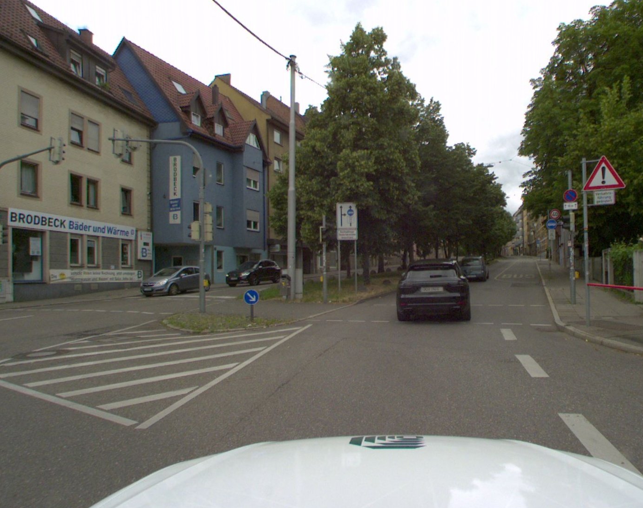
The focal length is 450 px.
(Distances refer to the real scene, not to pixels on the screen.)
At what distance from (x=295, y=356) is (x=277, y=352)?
0.59 meters

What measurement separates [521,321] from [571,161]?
17.3 m

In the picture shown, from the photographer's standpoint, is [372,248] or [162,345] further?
[372,248]

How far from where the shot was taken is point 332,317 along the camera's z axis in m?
13.4

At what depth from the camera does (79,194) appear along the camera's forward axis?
2959cm

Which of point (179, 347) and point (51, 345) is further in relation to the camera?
point (51, 345)

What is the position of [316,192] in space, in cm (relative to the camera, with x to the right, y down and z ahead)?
(-5, -272, 2048)

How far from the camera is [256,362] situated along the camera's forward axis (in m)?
7.56

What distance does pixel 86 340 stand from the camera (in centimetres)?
1078

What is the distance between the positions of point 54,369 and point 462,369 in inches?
245

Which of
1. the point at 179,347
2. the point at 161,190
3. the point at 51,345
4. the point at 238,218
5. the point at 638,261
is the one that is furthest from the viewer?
the point at 238,218

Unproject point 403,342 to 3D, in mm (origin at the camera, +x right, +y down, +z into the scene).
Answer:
(1699, 1740, 8832)

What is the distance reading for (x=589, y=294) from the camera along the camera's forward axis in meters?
15.8

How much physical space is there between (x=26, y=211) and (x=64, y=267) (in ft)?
11.2

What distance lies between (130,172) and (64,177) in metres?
5.22

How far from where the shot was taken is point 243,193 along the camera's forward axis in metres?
36.0

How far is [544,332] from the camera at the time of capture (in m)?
9.27

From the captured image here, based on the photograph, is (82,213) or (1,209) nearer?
(1,209)

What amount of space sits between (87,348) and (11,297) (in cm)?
1557

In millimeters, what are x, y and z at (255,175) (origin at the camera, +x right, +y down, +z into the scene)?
(-4950, -6214, 37607)

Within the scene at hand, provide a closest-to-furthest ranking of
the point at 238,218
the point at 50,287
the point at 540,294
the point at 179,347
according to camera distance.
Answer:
the point at 179,347 → the point at 540,294 → the point at 50,287 → the point at 238,218

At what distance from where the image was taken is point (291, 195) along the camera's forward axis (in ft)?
62.4

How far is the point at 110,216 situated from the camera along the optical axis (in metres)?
28.5
